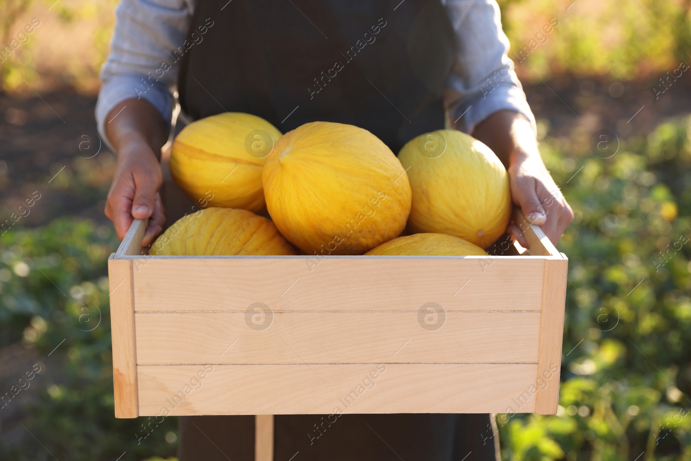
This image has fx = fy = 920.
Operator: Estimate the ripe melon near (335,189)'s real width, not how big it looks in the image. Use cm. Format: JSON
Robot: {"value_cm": 14.3}
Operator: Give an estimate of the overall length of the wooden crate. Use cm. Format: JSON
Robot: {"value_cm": 44.8}
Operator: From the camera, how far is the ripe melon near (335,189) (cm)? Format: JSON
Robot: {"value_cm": 97.2}
